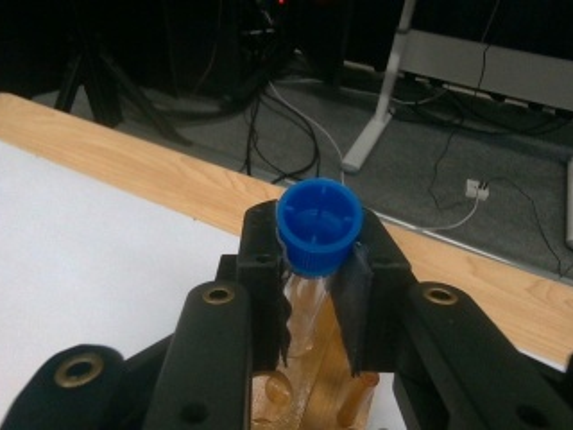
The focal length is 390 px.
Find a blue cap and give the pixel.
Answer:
[319, 223]

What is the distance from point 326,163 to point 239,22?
2.035ft

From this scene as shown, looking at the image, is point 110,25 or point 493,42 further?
point 493,42

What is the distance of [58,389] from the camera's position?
5.2 cm

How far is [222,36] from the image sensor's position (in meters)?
1.414

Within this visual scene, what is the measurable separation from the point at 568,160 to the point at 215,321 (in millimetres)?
1903

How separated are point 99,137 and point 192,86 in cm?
114.6

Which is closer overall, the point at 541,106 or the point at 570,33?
the point at 570,33

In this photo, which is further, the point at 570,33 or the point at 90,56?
the point at 570,33

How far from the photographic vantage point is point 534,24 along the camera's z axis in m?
1.490

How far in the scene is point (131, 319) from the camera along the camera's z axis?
27.2 centimetres

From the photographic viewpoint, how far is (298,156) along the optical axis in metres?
1.499

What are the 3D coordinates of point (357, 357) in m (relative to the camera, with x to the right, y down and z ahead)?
(0.015, 0.030, 0.082)

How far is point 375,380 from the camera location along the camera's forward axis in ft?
0.598

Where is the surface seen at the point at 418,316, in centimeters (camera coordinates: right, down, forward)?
(2.2, 1.7, 6.6)

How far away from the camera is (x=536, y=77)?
1.346 metres

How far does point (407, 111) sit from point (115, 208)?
1648mm

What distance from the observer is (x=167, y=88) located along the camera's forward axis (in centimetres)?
153.6
